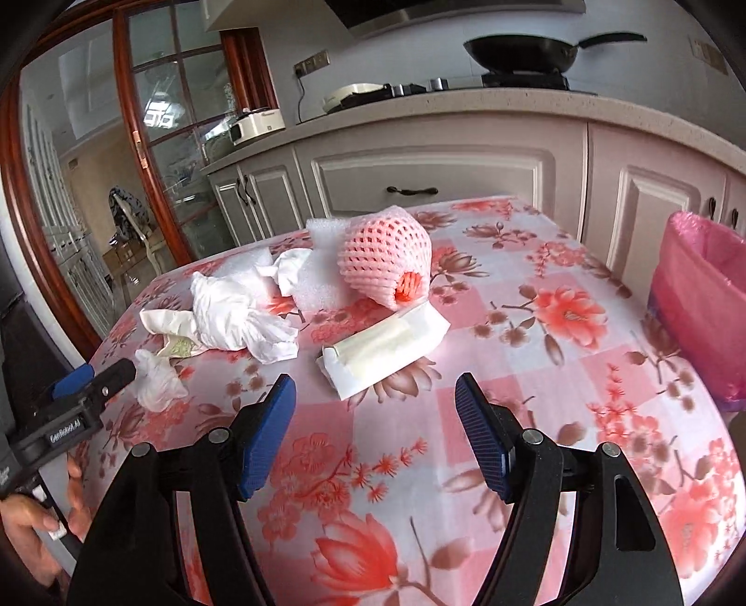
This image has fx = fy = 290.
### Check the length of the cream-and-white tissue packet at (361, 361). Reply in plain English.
It's about 9.4 cm long.

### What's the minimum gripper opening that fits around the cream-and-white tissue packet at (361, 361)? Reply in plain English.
3.7 cm, roughly.

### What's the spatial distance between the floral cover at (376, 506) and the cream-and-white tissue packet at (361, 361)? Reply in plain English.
They're about 9.6 cm apart.

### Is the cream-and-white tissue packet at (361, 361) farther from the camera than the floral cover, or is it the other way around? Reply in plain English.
The cream-and-white tissue packet.

